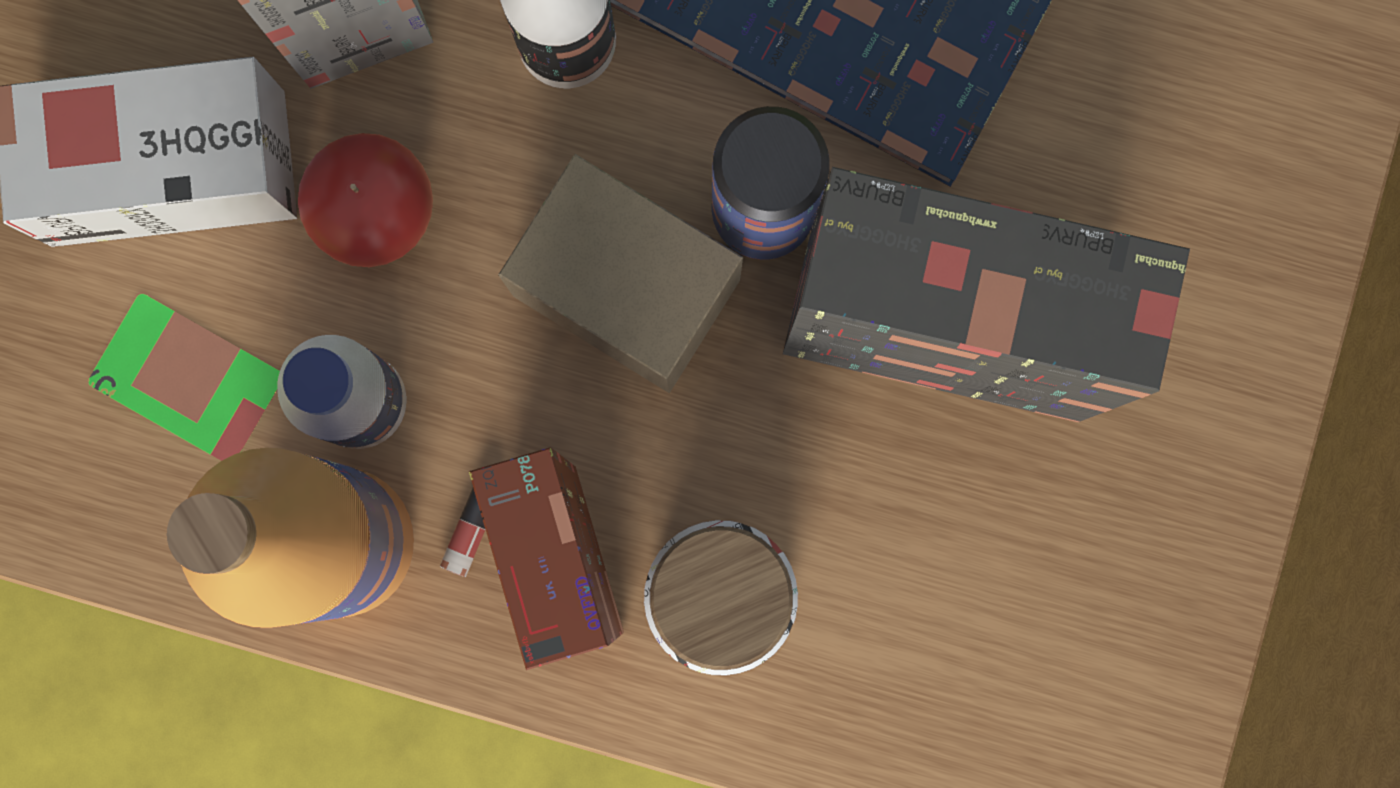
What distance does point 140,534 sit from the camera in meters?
1.130

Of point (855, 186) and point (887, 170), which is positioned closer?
point (855, 186)

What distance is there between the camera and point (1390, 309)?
5.102 feet

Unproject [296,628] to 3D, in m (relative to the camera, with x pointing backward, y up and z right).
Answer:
(-1.127, -0.118, -0.203)

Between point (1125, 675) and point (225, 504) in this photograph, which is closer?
point (225, 504)

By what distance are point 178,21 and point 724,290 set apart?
32.5 centimetres

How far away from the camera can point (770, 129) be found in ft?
3.314

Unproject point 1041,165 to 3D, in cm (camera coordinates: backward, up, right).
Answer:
(-114.4, 11.7, 17.5)

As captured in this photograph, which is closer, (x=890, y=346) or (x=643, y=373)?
(x=890, y=346)

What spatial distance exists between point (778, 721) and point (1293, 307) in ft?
1.102

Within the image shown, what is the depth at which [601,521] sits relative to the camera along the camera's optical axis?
44.51 inches

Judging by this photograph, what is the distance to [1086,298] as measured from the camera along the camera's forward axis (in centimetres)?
93.4

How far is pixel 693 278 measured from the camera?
3.449 feet

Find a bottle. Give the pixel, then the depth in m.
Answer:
(341, 392), 1.010 m

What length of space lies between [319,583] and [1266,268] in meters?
0.515

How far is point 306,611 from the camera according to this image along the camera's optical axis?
0.937 meters

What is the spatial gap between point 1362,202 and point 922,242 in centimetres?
32.3

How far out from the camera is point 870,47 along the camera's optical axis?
113.1 centimetres
